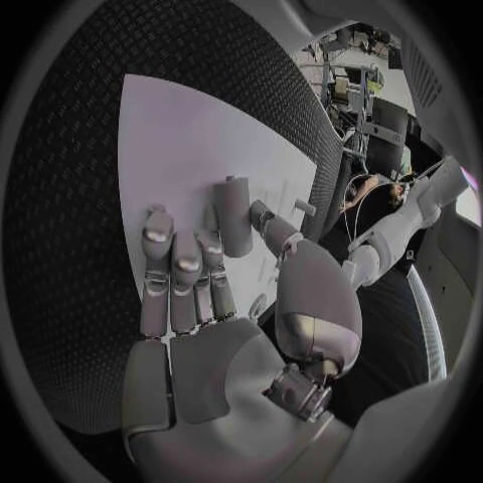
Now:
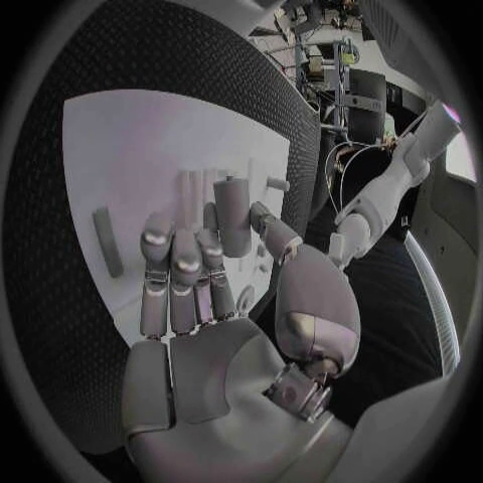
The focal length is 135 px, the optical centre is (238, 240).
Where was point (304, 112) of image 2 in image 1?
[330, 136]
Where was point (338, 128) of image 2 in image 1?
[357, 154]
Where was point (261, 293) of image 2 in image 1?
[270, 302]
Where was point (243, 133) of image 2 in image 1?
[281, 155]
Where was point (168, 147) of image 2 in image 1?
[222, 158]
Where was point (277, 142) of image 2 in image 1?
[304, 164]
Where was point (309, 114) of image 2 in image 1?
[334, 139]
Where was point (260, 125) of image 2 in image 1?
[295, 149]
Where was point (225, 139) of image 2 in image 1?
[268, 159]
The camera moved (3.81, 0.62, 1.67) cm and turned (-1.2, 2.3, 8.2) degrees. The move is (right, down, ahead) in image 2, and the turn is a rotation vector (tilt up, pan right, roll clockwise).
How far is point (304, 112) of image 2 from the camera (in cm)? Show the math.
In image 1: (330, 136)
Lens distortion: too large to triangulate
Depth: about 31.8 cm
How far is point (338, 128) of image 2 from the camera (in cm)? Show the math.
In image 1: (357, 154)
Lens distortion: too large to triangulate
Depth: about 73.7 cm
